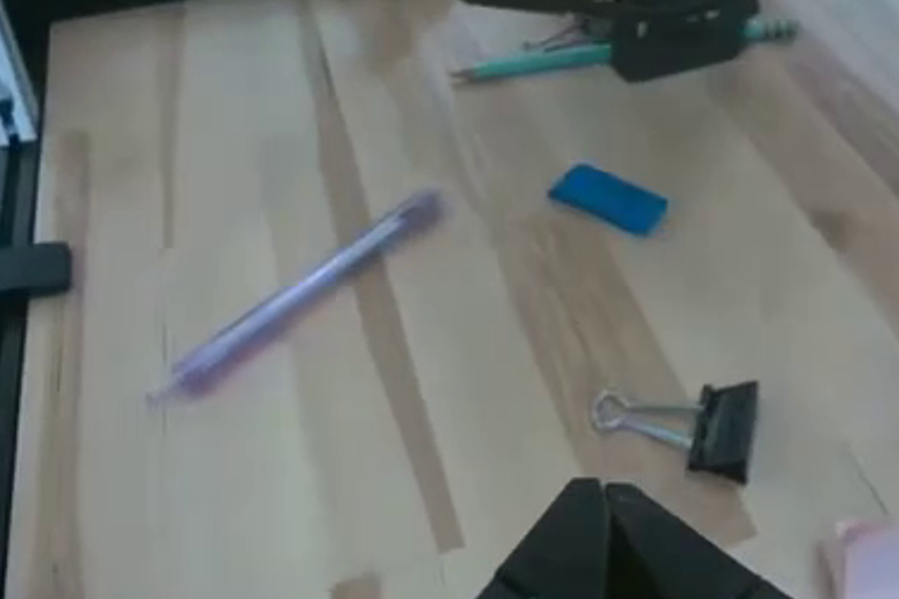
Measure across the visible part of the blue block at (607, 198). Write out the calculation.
Real size ≈ 5.0 cm
Edge pixels: (560, 177), (662, 222)
Size in pixels = √((662 - 560)² + (222 - 177)²) = 111 px
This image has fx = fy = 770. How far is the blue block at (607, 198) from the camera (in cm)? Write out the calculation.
Distance = focal length × real size / size in pixels = 770 × 5.0 / 111 = 34.7 cm
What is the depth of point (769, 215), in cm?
33.1
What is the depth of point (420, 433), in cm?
27.1
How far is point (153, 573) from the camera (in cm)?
24.2
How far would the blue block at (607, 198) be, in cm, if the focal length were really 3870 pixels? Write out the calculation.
Distance = focal length × real size / size in pixels = 3870 × 5.0 / 111 = 174.3 cm
